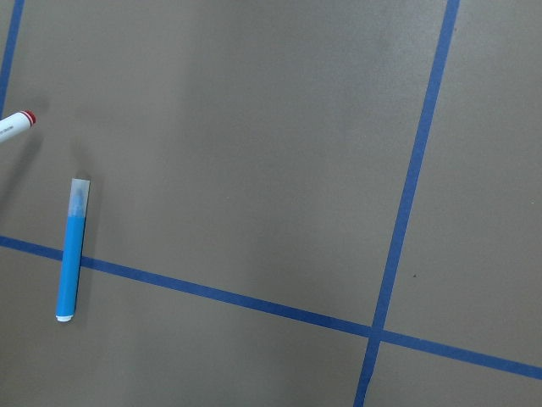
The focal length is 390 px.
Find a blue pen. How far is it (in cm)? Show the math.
Position in the image: (71, 251)
Edges: (64, 321), (81, 179)
Size in the image = √((81 − 64)² + (321 − 179)²) = 143 px
Actual size ≈ 13.2 cm
Distance = focal length × actual size / size in the image = 390 × 13.2 / 143 = 36.0 cm
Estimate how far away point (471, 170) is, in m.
0.34
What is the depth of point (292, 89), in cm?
35.1
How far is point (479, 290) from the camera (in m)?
0.33
